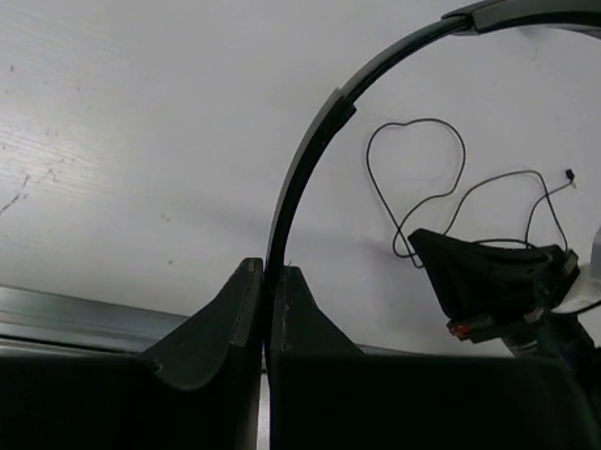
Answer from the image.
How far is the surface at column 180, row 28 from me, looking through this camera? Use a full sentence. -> The distance from the camera to the surface at column 180, row 28 is 465 mm.
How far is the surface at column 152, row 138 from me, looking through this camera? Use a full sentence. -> The distance from the camera to the surface at column 152, row 138 is 457 mm.
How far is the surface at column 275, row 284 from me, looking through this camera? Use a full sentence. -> The distance from the camera to the surface at column 275, row 284 is 125 mm.
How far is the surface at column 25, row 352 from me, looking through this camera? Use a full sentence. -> The distance from the camera to the surface at column 25, row 352 is 420 mm.
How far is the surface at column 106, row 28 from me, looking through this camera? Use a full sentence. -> The distance from the camera to the surface at column 106, row 28 is 437 mm.
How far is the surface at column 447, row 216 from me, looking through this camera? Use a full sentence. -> The distance from the camera to the surface at column 447, row 216 is 607 mm.
